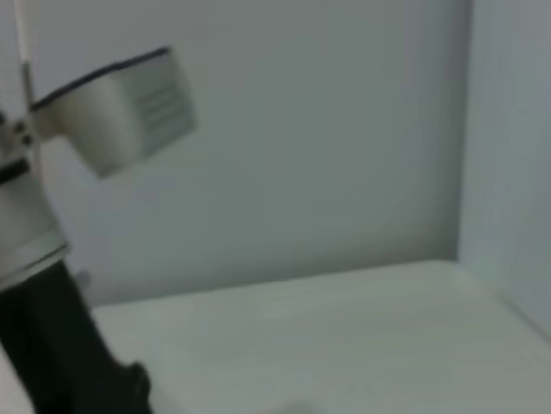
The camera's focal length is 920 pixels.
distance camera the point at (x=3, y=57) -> 0.716 m
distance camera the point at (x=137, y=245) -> 0.805 m
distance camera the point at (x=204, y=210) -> 0.809 m
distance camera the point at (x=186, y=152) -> 0.783 m
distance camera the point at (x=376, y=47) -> 0.791 m
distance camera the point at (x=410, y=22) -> 0.789 m
